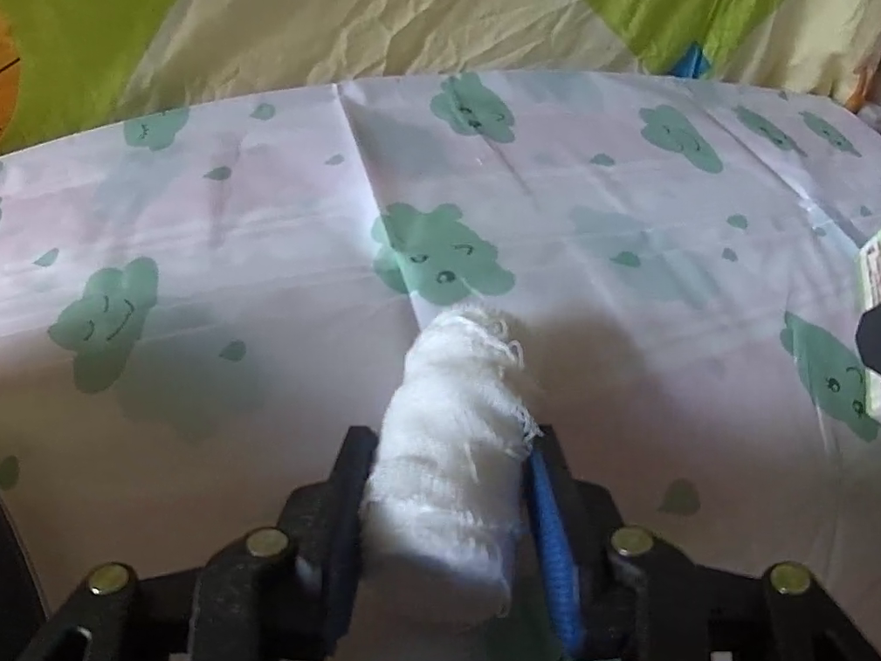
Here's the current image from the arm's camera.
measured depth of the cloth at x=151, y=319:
0.166 m
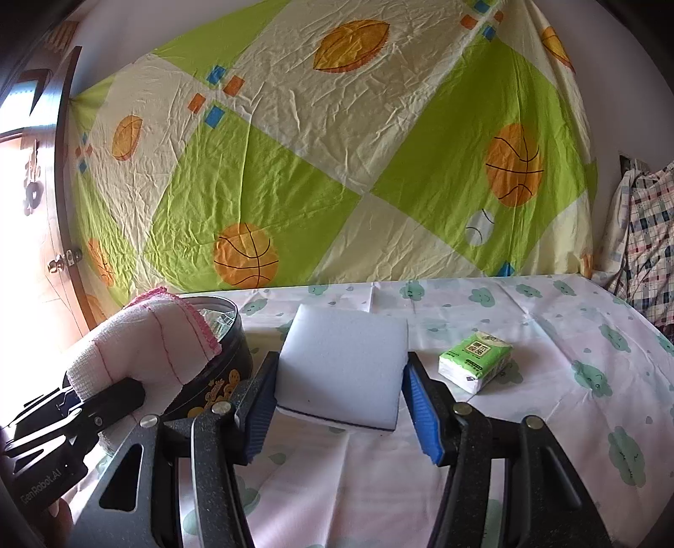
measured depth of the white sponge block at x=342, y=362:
0.108 m
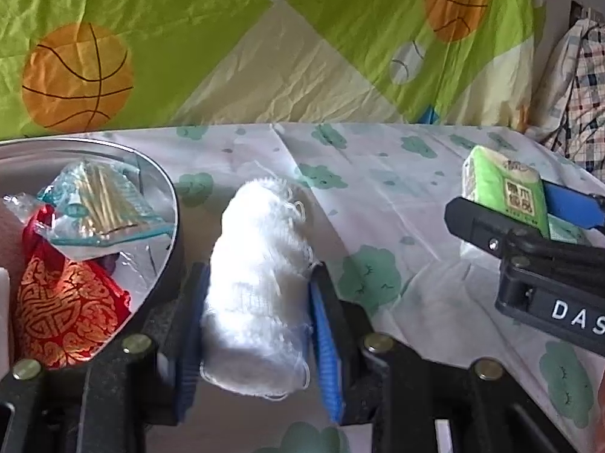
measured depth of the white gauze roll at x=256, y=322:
0.089 m
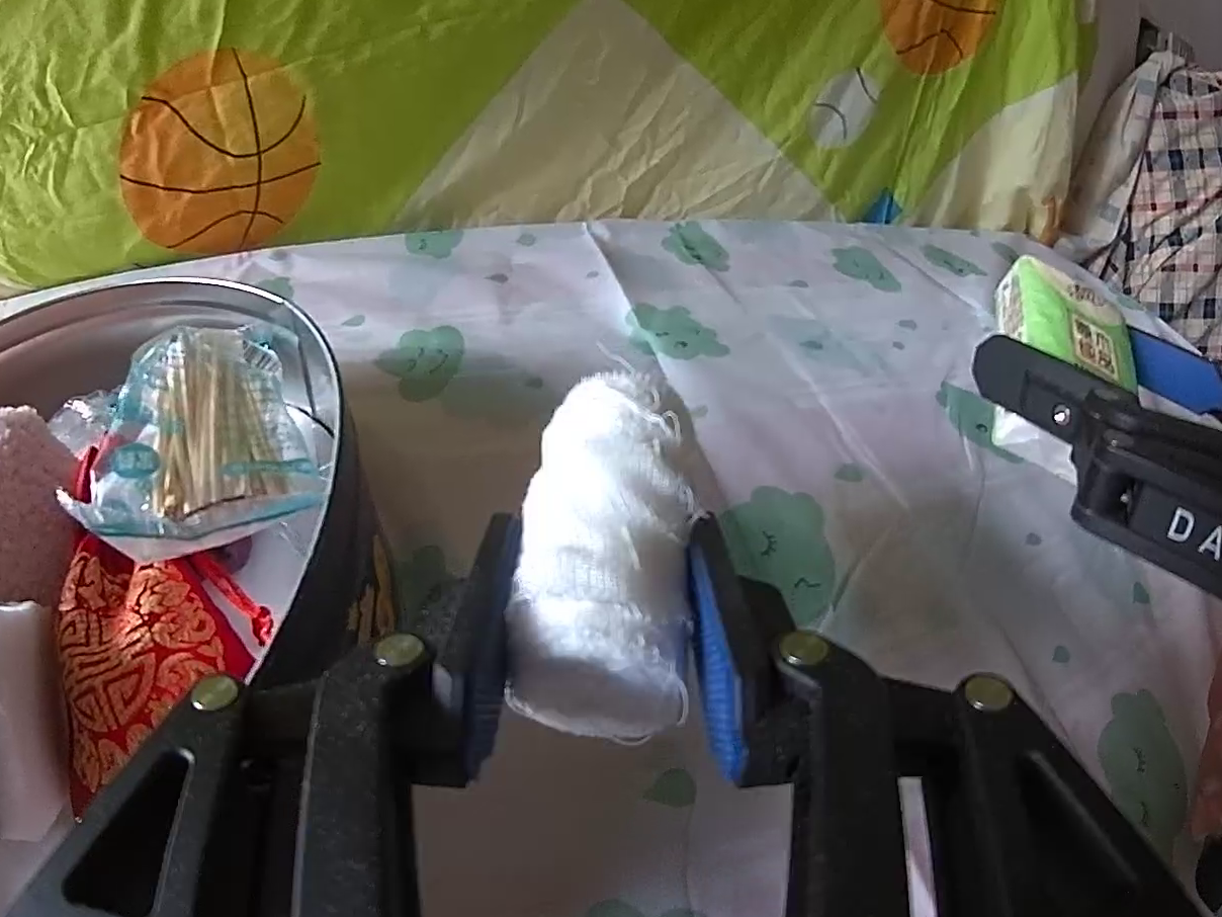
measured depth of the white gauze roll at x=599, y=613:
0.089 m
